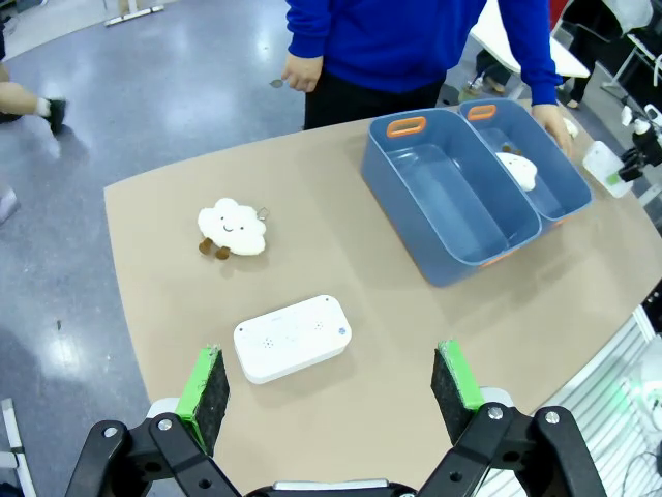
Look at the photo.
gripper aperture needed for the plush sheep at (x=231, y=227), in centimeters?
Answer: Approx. 9.2 cm
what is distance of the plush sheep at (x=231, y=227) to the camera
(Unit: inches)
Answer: Approx. 19.5 in
